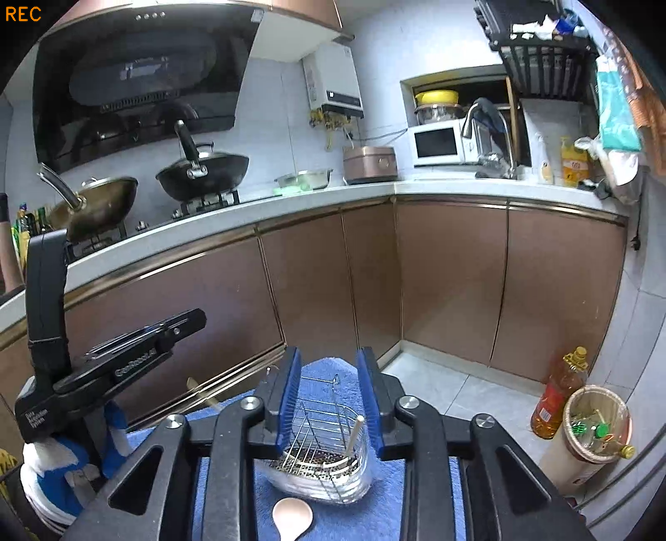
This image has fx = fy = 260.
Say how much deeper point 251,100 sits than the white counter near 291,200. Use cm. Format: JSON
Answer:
{"estimate_cm": 36.2}
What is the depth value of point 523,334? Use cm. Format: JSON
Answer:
{"estimate_cm": 72.8}
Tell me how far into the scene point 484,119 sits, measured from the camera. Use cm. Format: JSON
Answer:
{"estimate_cm": 79.0}
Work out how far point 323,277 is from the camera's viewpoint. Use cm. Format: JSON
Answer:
{"estimate_cm": 77.5}
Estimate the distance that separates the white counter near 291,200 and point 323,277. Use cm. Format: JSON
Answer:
{"estimate_cm": 25.5}
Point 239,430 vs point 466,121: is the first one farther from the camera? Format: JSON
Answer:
{"estimate": false}
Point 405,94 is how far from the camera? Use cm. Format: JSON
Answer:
{"estimate_cm": 119.2}
